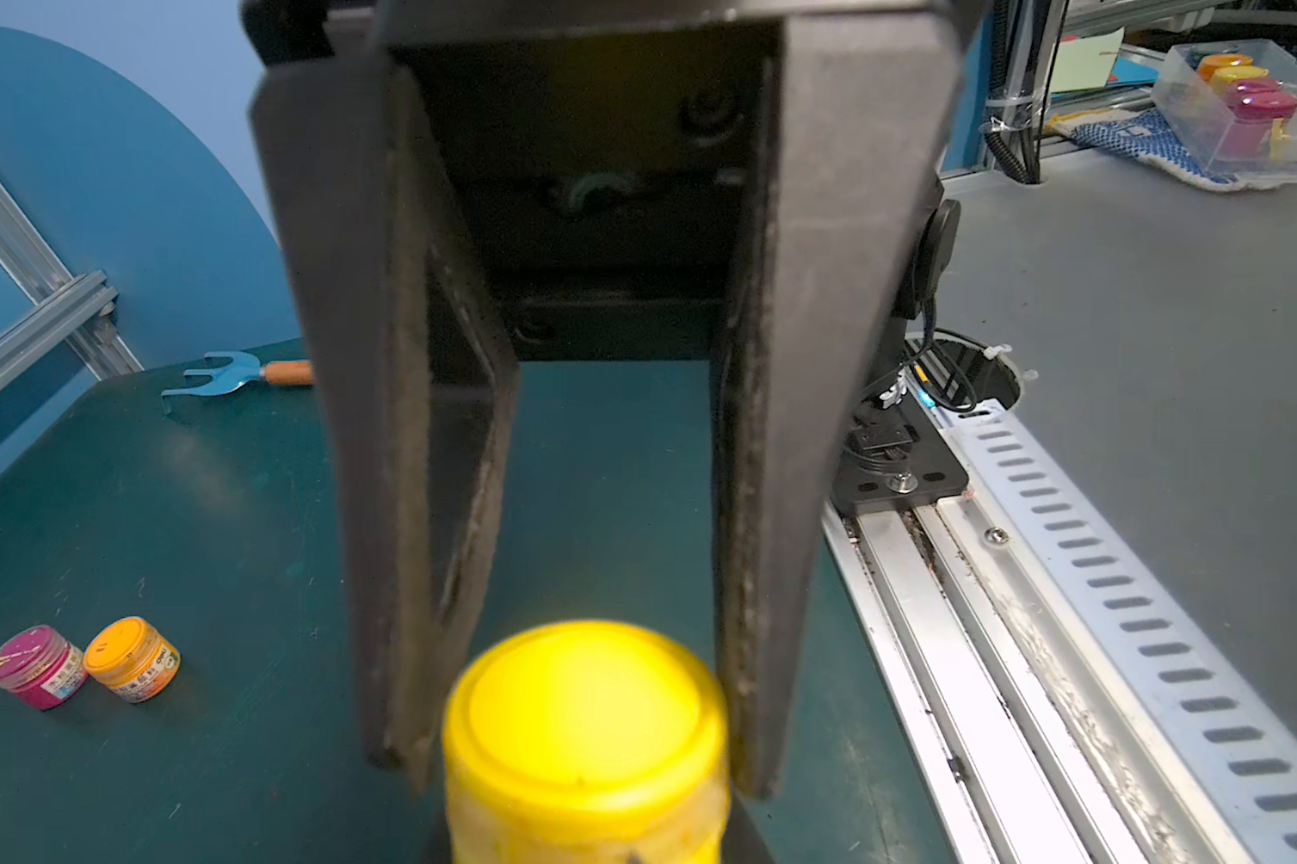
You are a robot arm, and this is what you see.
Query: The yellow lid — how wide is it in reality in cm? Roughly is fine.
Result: Roughly 3 cm.
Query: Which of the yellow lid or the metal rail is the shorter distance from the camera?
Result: The yellow lid is the nearer one.
